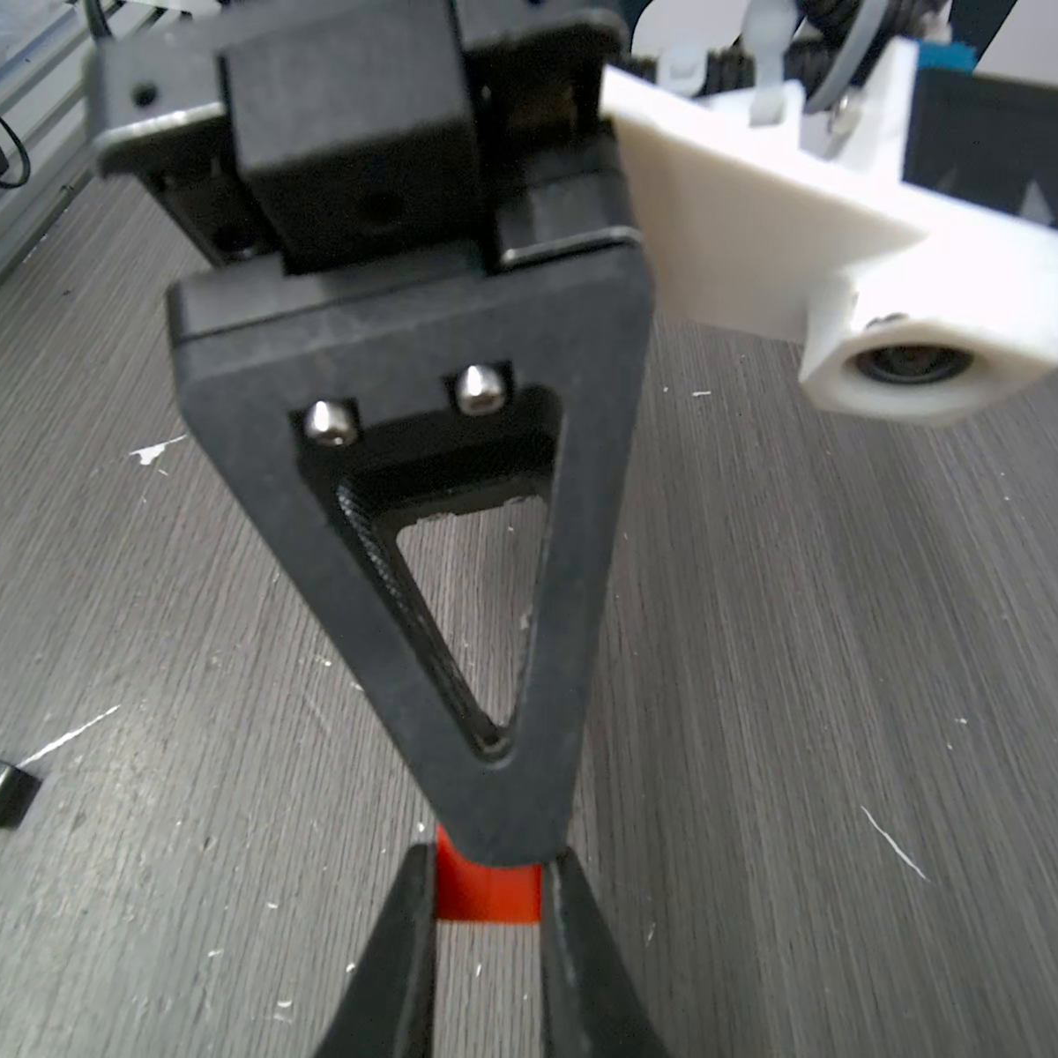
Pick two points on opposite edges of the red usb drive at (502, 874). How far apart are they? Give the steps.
Physical span ≈ 1.6 cm
Edges: (437, 874), (542, 875)
Apparent span = √((542 - 437)² + (875 - 874)²) = 105 px
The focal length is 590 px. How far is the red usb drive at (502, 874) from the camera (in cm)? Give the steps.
Distance from the camera = focal length × physical span / apparent span = 590 × 1.6 / 105 = 9.0 cm
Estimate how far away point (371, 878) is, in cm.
16.7
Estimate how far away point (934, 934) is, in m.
0.18
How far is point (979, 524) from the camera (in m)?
0.27
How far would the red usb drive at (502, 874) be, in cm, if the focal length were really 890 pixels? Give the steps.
Distance from the camera = focal length × physical span / apparent span = 890 × 1.6 / 105 = 13.6 cm
